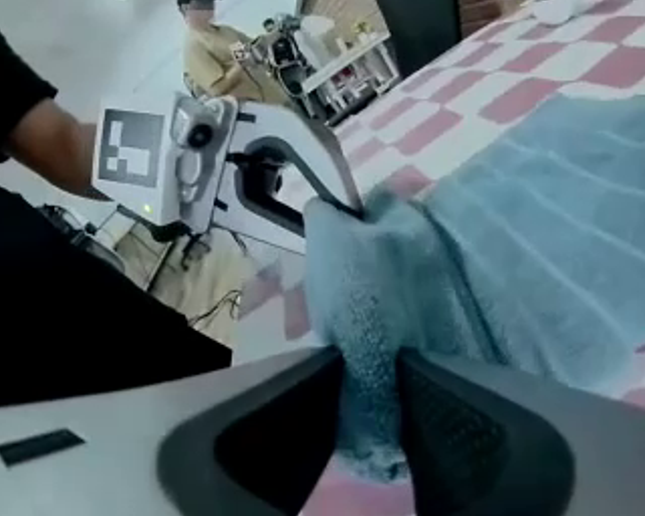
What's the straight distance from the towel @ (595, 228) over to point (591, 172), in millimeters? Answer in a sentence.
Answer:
In the real scene, the towel @ (595, 228) and point (591, 172) are separated by 45 mm, point to point.
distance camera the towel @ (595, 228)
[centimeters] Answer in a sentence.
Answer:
In this image, the depth of the towel @ (595, 228) is roughly 11.7 cm.
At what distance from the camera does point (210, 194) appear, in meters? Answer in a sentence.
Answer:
Along the camera's viewing axis, point (210, 194) is 0.223 m out.
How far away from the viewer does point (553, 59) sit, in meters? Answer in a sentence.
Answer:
Point (553, 59) has a depth from the camera of 0.236 m.
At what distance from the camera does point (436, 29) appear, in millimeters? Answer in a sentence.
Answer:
Measured from the camera, point (436, 29) is 700 mm away.
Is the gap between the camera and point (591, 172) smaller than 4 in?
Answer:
nope
